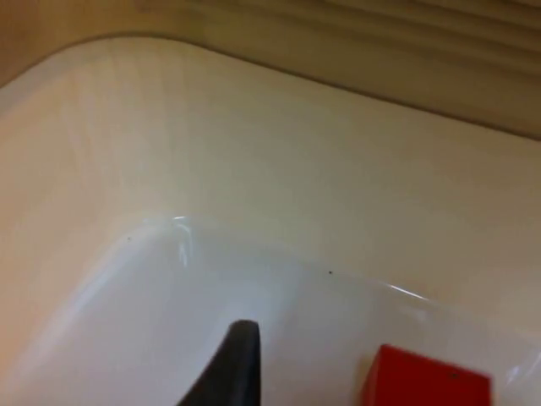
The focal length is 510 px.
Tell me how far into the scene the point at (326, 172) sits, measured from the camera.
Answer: 27.4 cm
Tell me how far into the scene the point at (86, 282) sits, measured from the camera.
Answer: 30.2 cm
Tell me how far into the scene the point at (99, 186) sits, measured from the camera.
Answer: 28.8 cm
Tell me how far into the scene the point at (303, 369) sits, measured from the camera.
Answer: 28.5 cm
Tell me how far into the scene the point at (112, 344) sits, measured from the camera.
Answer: 27.4 cm
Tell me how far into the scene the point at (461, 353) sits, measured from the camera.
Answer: 30.1 cm
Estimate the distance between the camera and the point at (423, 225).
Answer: 27.8 cm
